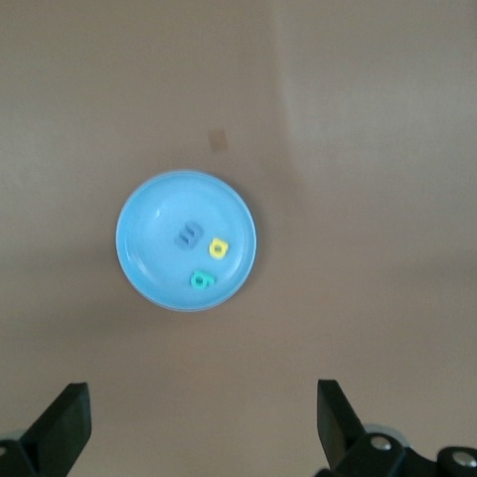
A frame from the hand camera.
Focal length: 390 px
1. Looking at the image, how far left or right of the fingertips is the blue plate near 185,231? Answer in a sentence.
To line the gripper up with the blue plate near 185,231, it needs to move 2.1 inches to the left.
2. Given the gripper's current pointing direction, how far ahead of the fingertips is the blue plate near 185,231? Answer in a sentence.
Along where the gripper points, the separation between its tips and the blue plate near 185,231 is 15.6 inches.
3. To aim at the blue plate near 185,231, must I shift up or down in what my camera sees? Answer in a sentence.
In my own camera frame, to point at the blue plate near 185,231 I have to go up.
